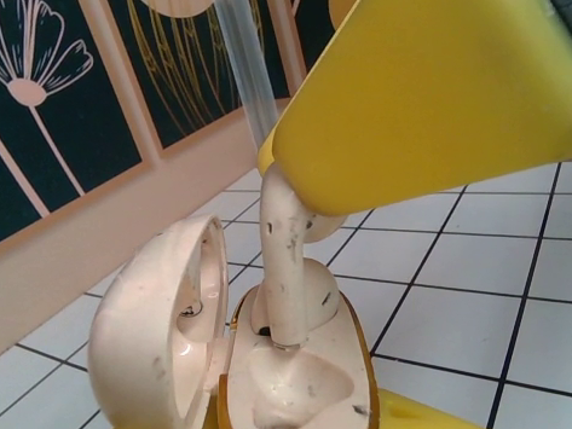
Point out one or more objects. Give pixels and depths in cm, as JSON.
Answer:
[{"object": "charging case", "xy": [293, 415], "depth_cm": 6.4}, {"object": "earbuds", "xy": [289, 245], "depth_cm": 7.1}]

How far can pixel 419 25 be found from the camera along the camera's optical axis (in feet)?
0.179

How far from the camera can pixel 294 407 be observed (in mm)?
65

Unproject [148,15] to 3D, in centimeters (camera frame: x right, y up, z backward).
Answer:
(-19.6, 28.3, -69.2)

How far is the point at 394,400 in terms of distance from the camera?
0.254ft

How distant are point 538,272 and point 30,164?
55.0 cm

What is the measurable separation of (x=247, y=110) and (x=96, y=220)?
368mm

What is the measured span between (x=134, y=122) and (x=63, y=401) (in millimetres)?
390

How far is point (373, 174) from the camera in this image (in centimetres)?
6.3

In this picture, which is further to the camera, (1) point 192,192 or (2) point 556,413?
(1) point 192,192

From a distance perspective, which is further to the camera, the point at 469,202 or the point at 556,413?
the point at 469,202

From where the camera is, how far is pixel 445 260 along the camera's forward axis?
479 millimetres

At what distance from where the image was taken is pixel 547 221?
497mm

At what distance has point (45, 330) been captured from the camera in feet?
1.799

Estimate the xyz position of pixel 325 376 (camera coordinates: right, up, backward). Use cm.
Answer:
(0.6, -2.4, -7.0)

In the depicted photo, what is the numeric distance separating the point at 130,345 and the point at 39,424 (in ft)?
1.435

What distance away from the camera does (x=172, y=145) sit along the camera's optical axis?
0.733 metres

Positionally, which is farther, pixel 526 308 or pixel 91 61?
pixel 91 61
